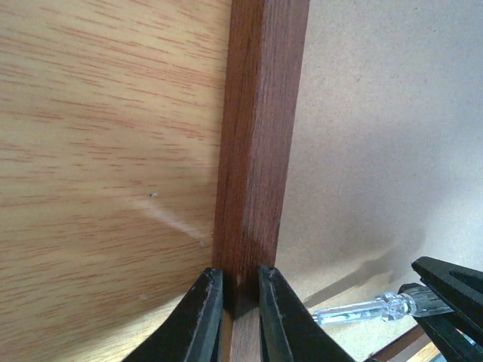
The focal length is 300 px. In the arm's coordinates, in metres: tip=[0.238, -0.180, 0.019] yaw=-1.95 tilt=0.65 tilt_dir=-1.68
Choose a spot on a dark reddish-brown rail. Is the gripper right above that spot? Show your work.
Dark reddish-brown rail: at (260, 136)
Going straight down, the gripper lands at: (241, 283)
Offset right in the picture ≈ 0.005 m
Offset up in the picture ≈ 0.048 m
Picture right, in the arm's axes = (cos(yaw), sin(yaw)) = (cos(-1.95), sin(-1.95)) = (-0.370, -0.929)
Picture up, in the arm's axes = (-sin(yaw), cos(yaw)) = (0.929, -0.370)
Move = offset right × picture right + offset up × picture up = 0.005 × (-0.370, -0.929) + 0.048 × (0.929, -0.370) = (0.043, -0.022) m
Target = tip + move = (0.238, -0.180) + (0.043, -0.022) = (0.281, -0.202) m
Distance to move = √(0.043² + (-0.022)²) = 0.048 m
Lined up (within 0.02 m)? 0.048 ≥ 0.02, so no
